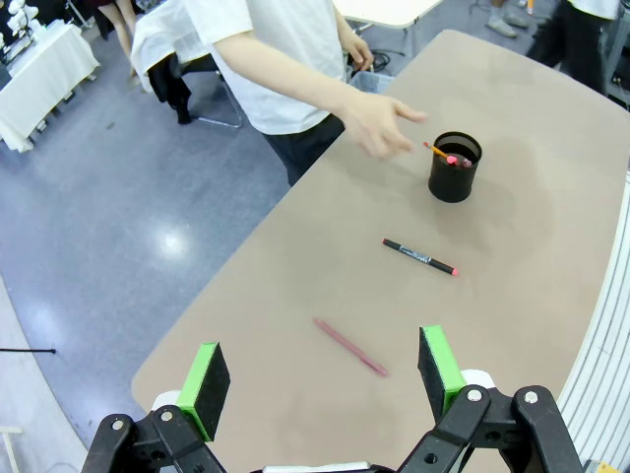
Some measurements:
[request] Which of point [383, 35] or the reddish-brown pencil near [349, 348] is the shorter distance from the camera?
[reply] the reddish-brown pencil near [349, 348]
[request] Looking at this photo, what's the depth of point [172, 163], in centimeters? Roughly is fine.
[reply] ~214 centimeters
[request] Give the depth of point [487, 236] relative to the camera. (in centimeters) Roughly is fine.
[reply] ~57 centimeters
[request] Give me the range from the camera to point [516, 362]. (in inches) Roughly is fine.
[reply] ~18 inches
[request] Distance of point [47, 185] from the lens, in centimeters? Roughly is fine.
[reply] ~238 centimeters
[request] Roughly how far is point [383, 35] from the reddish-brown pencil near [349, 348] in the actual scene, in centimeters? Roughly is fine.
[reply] ~257 centimeters
